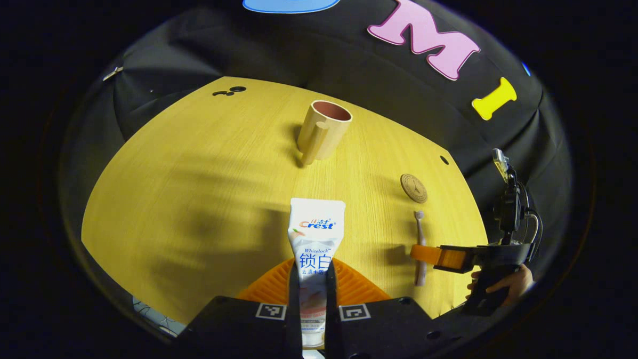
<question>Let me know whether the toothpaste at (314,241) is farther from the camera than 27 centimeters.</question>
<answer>No</answer>
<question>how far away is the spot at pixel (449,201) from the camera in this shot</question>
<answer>Approx. 38.4 centimeters</answer>
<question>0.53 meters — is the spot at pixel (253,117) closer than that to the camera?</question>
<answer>Yes</answer>
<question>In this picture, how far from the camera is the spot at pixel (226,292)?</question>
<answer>Approx. 13.2 centimeters</answer>
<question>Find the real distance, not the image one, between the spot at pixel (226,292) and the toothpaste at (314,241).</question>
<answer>Approx. 14.1 centimeters</answer>
